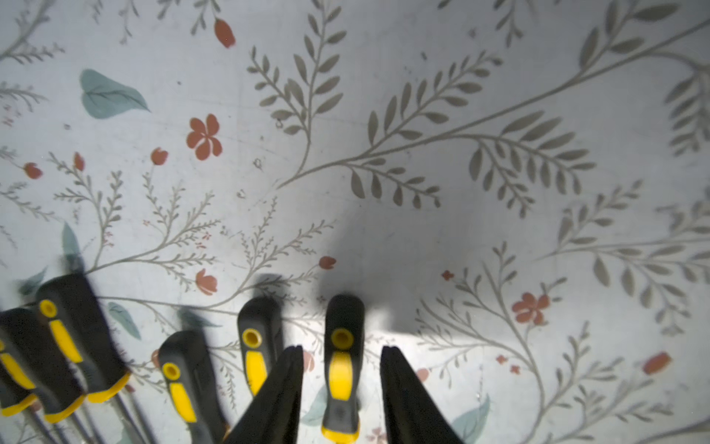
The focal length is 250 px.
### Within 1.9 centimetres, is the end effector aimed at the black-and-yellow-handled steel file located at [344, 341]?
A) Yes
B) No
A) Yes

